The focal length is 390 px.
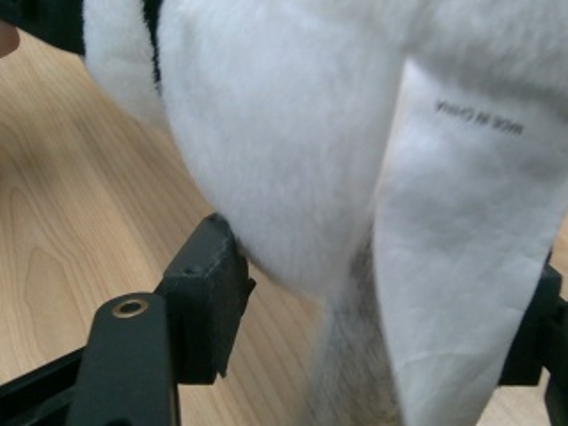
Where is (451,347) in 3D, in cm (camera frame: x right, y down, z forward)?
(2.9, 2.3, 6.3)

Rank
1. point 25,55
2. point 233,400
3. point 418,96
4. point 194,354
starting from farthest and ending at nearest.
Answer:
1. point 25,55
2. point 233,400
3. point 194,354
4. point 418,96

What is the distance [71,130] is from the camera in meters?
0.293

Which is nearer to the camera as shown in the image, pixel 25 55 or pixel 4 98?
pixel 4 98

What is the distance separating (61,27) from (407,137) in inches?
5.77

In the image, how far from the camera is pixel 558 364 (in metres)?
0.065

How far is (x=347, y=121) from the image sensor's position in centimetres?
7.4

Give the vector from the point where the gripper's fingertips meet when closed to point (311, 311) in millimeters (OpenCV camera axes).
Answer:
(-4, 41, 73)

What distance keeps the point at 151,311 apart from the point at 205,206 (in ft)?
0.551

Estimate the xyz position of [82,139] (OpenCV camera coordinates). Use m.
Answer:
(-0.143, -0.053, 0.285)

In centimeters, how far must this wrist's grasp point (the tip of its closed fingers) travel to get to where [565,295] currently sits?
13.0

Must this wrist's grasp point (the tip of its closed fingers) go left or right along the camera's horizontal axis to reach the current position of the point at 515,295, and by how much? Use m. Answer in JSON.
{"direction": "right", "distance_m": 0.021}

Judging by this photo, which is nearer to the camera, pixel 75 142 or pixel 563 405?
pixel 563 405

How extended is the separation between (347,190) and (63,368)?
0.198 feet

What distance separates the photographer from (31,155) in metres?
0.283

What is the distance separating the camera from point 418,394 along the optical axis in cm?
6.6

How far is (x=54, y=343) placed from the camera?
0.644 ft

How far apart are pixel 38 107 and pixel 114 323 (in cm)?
31.8

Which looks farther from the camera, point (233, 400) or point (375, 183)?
point (233, 400)

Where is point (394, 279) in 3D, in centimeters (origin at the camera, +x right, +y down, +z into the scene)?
(1.9, 1.1, 6.3)

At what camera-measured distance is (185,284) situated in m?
0.072

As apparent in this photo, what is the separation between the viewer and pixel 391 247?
62 mm

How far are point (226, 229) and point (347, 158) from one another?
32 millimetres

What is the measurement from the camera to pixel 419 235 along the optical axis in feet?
0.195

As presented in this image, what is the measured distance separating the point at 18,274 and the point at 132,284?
69mm

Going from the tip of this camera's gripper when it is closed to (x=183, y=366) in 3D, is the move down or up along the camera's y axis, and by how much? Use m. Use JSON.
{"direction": "down", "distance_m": 0.023}

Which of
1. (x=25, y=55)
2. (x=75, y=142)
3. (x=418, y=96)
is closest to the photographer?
(x=418, y=96)
